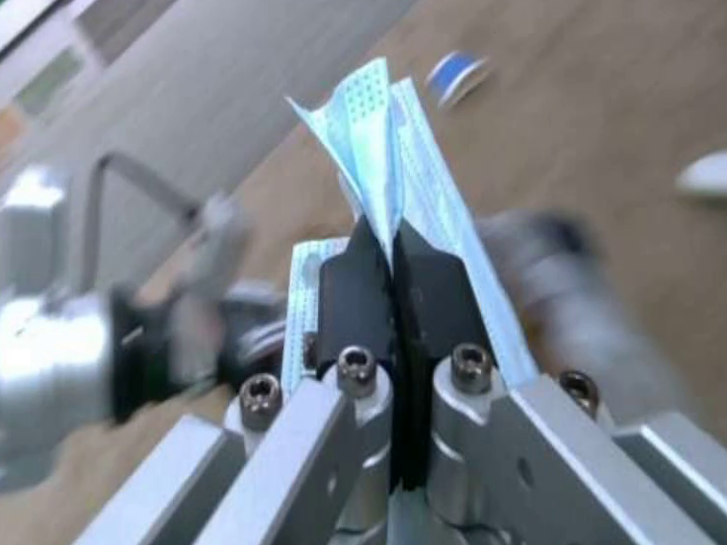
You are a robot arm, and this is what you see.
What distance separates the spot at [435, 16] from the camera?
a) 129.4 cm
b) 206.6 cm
a
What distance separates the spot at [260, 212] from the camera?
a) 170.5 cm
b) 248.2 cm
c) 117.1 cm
c
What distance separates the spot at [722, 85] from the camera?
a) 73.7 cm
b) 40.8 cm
a
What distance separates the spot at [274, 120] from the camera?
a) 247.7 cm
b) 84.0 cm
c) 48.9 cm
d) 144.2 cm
d
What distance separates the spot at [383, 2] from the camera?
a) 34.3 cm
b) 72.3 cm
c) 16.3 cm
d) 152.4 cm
d
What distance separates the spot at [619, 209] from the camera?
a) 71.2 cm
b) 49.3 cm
a
